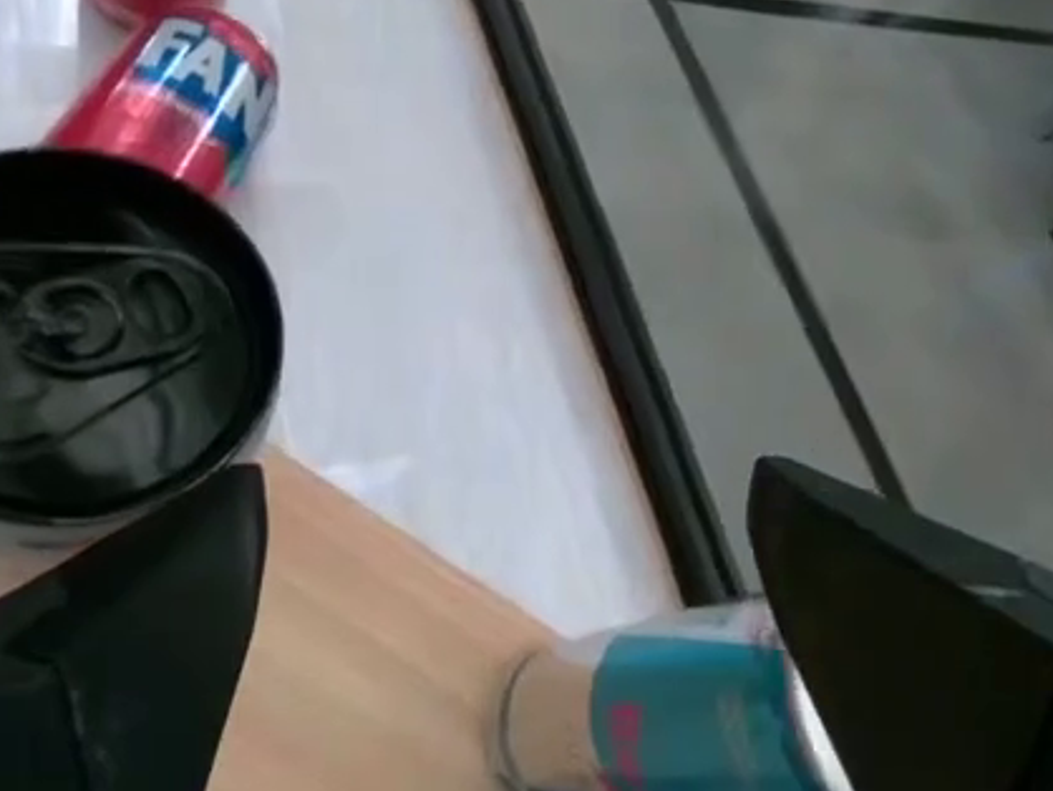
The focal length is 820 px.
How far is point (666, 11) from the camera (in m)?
2.020
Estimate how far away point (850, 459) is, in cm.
161.3
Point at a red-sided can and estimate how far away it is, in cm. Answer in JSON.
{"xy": [175, 109], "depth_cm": 29.1}
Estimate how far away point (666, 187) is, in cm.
173.7
